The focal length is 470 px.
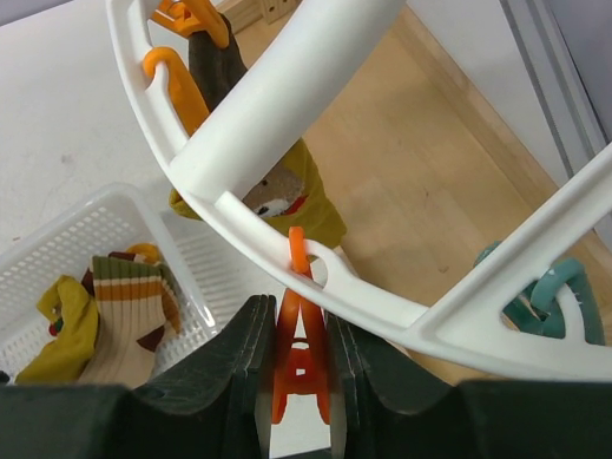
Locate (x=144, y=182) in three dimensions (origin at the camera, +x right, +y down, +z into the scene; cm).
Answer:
(-21.7, -6.3, 62.5)

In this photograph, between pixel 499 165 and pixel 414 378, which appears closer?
pixel 414 378

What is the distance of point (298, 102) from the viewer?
0.391 ft

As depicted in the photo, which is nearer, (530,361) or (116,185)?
(530,361)

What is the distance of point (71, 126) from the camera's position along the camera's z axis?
667 millimetres

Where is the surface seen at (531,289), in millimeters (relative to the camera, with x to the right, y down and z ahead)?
(49, 13, 101)

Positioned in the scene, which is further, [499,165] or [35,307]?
[35,307]

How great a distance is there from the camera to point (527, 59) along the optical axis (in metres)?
0.578

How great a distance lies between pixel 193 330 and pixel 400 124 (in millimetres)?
358

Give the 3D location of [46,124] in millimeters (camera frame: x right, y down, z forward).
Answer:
(-379, -153, 676)

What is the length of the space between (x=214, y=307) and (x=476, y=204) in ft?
1.101

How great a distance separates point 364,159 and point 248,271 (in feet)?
0.651

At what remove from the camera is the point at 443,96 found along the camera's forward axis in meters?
0.568

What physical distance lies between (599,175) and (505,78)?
54.5 centimetres

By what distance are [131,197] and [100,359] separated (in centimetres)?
18.4

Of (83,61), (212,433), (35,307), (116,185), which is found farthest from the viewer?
(83,61)

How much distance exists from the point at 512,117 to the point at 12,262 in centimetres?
60.6

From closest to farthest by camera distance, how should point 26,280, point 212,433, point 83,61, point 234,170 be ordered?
point 212,433 → point 234,170 → point 26,280 → point 83,61

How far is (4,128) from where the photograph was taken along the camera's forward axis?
2.260ft

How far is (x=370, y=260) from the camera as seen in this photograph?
21.38 inches

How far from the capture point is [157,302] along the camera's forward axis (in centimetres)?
52.4

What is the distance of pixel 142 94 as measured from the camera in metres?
0.144

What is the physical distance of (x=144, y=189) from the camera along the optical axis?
0.622 m
